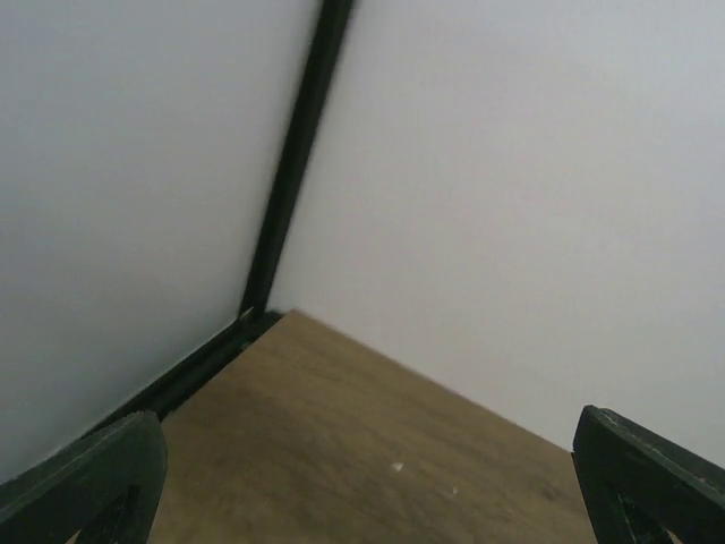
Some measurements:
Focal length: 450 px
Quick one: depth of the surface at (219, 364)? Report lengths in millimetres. 532 mm
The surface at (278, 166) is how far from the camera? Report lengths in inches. 21.2 in
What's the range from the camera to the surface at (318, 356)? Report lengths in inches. 22.0 in
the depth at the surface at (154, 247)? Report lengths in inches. 15.5 in
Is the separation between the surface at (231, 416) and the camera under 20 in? yep
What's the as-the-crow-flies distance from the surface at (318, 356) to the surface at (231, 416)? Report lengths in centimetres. 14.8 cm
